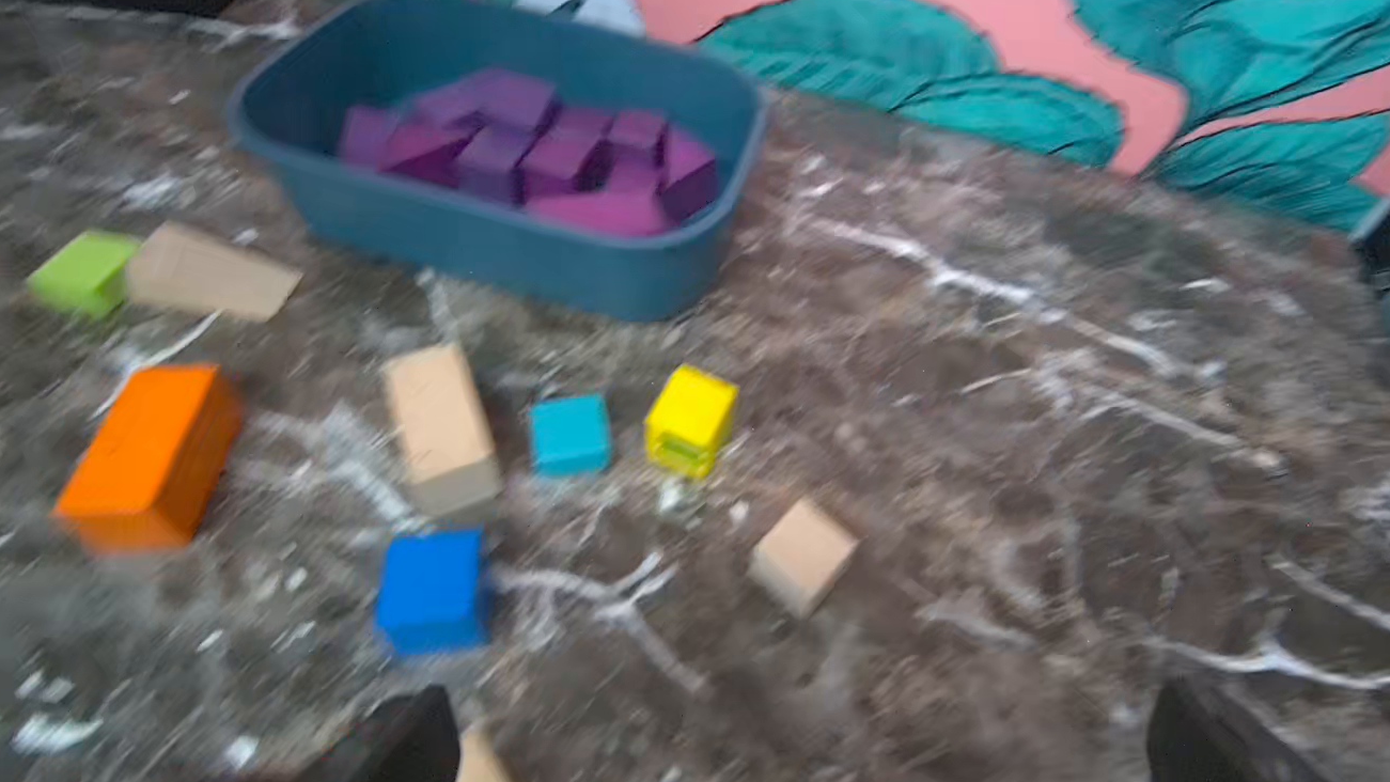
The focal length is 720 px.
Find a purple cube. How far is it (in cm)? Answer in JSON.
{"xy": [490, 163], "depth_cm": 38.5}
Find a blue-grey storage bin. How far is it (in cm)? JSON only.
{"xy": [405, 44], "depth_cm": 42.7}
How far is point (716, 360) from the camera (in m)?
0.363
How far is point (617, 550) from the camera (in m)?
0.293
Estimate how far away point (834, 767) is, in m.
0.254
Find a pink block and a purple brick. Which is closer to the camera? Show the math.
Pink block: at (604, 213), depth ~ 34.8 cm
Purple brick: at (561, 168), depth ~ 39.1 cm
Comparison: 34.8 < 39.1
Closer to the camera: pink block
